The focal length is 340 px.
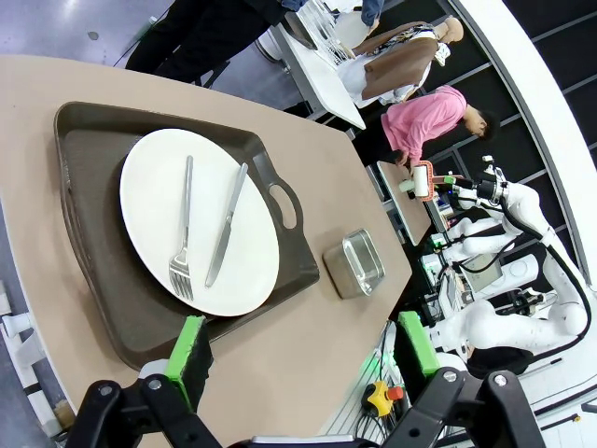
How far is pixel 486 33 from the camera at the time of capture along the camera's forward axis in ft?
11.02

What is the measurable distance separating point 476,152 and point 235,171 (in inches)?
176.83

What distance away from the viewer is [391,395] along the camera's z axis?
0.83 m

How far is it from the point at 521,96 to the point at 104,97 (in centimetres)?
454.0

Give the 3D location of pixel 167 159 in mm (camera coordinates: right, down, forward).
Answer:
(-165, -89, 405)

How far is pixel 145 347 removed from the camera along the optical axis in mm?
294

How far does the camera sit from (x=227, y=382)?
357 millimetres

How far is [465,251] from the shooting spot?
194.9 cm

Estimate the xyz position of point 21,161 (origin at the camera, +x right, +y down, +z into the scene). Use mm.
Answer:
(-266, -66, 246)

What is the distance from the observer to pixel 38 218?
0.25 meters

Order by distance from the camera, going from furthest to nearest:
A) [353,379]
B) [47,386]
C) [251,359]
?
[47,386] > [353,379] > [251,359]

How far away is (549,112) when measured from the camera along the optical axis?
10.546ft

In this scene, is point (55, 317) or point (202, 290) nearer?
point (55, 317)

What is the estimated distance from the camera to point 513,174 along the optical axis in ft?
12.66

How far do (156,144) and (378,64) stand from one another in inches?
72.25

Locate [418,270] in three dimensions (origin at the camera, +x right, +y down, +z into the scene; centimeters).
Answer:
(77.6, 26.2, 206.7)

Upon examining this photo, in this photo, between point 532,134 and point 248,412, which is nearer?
point 248,412

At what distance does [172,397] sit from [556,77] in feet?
15.84

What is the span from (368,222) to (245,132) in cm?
56.4

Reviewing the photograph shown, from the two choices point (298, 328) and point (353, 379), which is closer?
point (298, 328)

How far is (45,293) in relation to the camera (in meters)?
0.23

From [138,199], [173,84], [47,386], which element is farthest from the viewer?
[47,386]

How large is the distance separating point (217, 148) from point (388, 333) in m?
0.94
